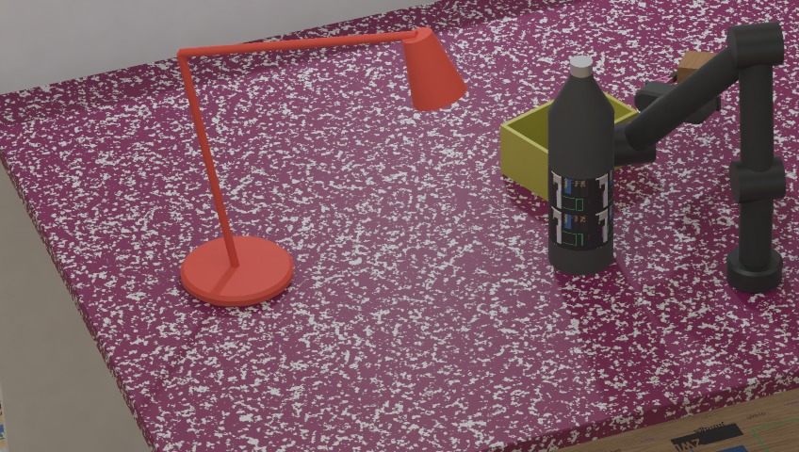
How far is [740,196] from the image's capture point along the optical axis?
453.2 cm

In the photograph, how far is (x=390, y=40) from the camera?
4.376 meters

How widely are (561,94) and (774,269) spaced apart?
1.219 feet

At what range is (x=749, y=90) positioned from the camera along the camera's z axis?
4.486 meters

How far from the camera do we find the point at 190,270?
466.7 cm

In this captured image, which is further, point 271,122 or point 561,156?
point 271,122

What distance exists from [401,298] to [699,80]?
49.4 cm

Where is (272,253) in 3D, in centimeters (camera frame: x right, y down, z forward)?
(-17.2, 3.8, 469.5)

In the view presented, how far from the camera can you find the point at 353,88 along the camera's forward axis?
5.076 m

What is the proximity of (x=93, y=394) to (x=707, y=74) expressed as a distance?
1.351m

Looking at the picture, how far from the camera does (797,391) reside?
5.651 m

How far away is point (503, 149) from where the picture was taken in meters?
4.850

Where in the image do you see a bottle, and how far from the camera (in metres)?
(580, 174), 4.573 metres

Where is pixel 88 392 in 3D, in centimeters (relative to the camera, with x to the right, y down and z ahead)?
(-48.8, 26.1, 543.1)

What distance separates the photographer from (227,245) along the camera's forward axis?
4.653m

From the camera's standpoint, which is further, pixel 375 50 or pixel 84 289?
pixel 375 50

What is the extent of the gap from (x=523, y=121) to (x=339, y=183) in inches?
10.72

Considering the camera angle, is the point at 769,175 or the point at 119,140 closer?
the point at 769,175
